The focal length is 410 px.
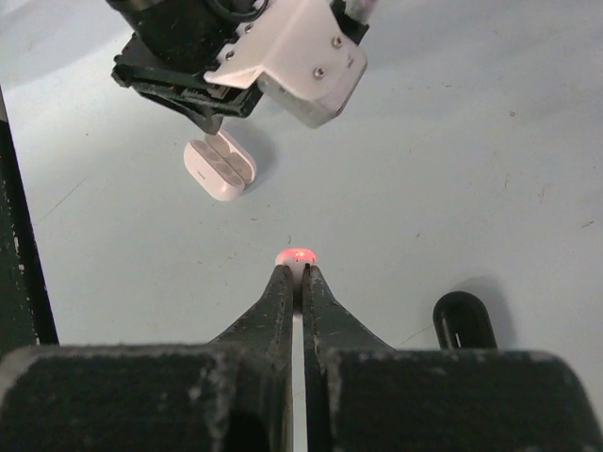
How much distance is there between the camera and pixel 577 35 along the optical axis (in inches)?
13.12

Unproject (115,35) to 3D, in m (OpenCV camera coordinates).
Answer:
(-0.195, -0.200, 0.422)

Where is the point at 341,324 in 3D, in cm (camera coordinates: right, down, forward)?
(0.9, 2.2, 9.0)

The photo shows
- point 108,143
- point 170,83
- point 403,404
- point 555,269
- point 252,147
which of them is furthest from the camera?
point 108,143

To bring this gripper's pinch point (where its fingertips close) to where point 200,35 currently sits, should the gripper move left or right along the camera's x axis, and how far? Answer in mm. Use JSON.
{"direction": "left", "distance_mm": 54}

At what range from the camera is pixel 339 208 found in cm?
34.9

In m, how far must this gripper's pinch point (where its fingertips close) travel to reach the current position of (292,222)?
0.206

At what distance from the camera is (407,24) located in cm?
36.2

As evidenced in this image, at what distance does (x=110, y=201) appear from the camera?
39.3 centimetres

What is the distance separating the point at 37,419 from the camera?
0.102ft

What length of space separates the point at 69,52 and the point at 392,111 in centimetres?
34.8

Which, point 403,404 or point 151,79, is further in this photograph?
point 151,79

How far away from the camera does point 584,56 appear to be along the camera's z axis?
0.330 metres

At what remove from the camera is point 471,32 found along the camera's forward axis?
0.350 meters

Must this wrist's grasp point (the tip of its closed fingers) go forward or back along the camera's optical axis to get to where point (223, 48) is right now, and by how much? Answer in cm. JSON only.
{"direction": "forward", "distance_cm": 6.8}

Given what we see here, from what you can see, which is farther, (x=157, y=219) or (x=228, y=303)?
(x=157, y=219)

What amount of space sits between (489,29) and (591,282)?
22.4cm

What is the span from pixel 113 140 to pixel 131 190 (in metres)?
0.057

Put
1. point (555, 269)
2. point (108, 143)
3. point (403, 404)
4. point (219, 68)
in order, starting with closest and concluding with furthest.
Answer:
point (403, 404), point (219, 68), point (555, 269), point (108, 143)

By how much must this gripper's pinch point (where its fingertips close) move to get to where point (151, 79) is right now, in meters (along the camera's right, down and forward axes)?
(-0.093, -0.109, 0.103)

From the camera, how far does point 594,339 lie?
29.7cm

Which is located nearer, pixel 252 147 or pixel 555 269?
pixel 555 269

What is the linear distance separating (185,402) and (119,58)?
0.267 metres

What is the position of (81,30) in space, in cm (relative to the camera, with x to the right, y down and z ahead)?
(-23.7, -21.0, 43.2)

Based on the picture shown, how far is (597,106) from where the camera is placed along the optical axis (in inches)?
12.67

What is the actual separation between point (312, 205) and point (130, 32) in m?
0.270

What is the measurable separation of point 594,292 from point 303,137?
26.1 centimetres
